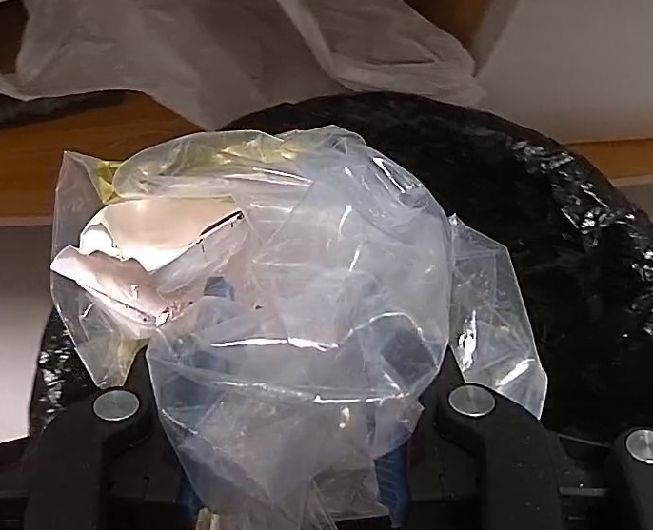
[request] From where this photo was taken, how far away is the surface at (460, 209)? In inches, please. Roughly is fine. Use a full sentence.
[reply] The distance from the camera to the surface at (460, 209) is 11 inches.
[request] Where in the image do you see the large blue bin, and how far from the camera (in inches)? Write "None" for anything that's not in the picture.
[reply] None
